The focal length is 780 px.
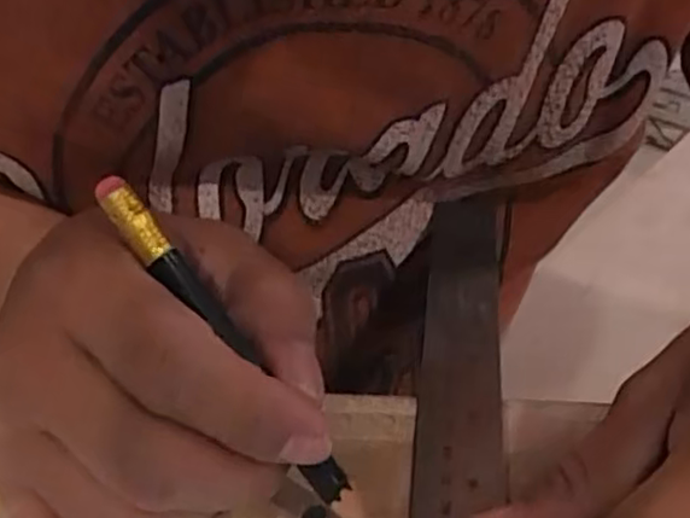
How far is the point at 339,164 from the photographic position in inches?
12.39

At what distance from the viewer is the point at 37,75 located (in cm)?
24.1

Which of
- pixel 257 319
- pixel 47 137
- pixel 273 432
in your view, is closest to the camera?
pixel 273 432

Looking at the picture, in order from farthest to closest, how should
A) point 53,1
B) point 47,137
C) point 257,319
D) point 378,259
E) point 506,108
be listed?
point 378,259
point 506,108
point 47,137
point 53,1
point 257,319

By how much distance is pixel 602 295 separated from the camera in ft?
2.175

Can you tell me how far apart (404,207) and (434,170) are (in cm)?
3.0

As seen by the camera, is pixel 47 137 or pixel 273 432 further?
pixel 47 137

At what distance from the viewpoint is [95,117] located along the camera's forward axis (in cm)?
25.4

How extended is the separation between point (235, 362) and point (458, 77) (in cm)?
13.9

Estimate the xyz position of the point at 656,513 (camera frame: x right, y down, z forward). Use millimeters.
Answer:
(65, 53, 162)

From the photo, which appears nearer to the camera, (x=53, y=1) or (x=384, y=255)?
(x=53, y=1)

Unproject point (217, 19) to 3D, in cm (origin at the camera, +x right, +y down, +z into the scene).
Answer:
(-4.0, -7.5, 24.5)

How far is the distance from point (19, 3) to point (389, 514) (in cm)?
18.0

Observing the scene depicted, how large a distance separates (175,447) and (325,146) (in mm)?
139

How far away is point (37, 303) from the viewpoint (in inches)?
7.57

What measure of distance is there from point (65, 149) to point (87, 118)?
0.016m

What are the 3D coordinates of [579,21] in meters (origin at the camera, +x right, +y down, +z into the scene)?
(0.080, -0.081, 0.266)

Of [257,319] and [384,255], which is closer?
[257,319]

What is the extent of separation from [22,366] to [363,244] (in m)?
0.164

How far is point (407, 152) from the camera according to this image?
0.952 feet

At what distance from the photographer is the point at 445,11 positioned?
0.827ft

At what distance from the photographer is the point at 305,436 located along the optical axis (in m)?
0.186

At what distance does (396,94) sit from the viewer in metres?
0.270
